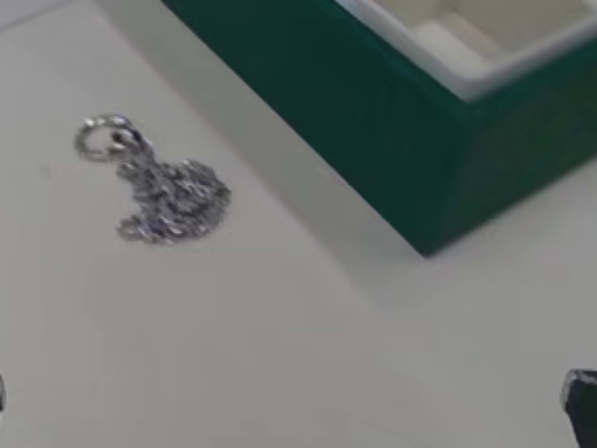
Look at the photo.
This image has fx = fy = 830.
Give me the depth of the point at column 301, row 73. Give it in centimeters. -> 26.4
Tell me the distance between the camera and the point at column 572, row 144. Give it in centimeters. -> 25.7
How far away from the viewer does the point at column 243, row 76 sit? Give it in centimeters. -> 29.7
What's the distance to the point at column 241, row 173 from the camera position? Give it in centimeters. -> 27.3
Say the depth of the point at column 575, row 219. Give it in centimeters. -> 26.6
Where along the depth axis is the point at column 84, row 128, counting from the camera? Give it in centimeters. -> 28.3
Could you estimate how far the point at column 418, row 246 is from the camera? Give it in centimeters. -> 25.4
